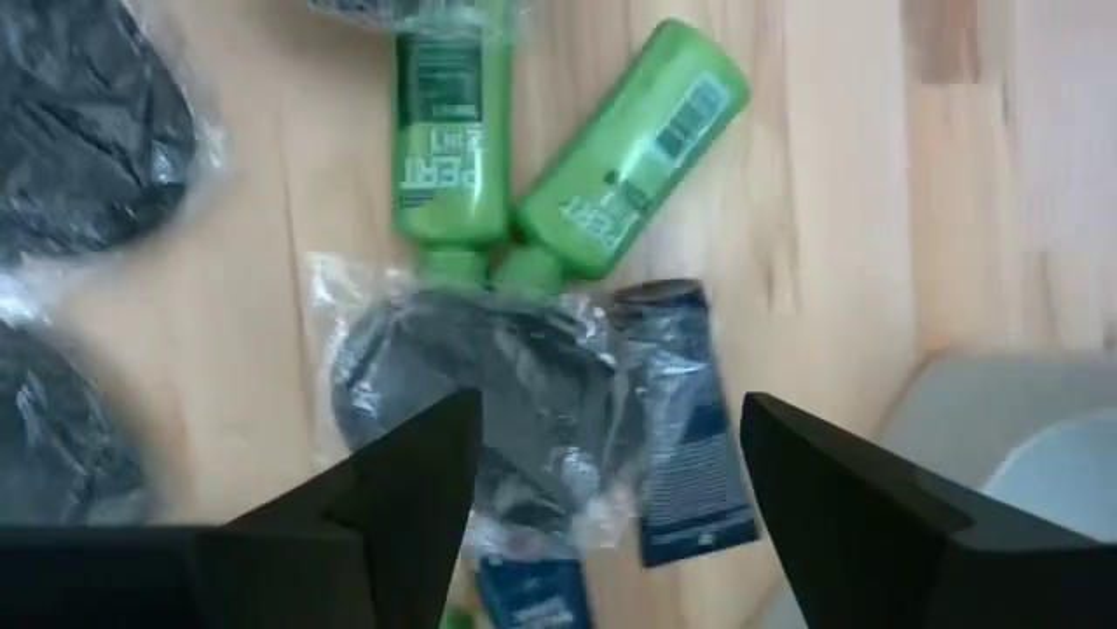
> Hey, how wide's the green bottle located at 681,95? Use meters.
0.03 m
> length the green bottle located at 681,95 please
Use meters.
0.09 m
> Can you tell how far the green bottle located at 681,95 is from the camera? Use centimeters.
17 cm
